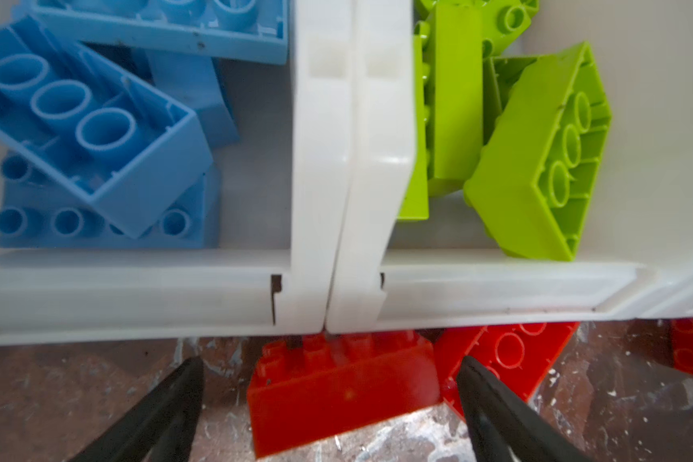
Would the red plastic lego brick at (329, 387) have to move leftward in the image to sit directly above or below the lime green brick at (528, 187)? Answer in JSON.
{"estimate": "no"}
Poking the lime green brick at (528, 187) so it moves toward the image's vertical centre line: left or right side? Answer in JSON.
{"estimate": "right"}
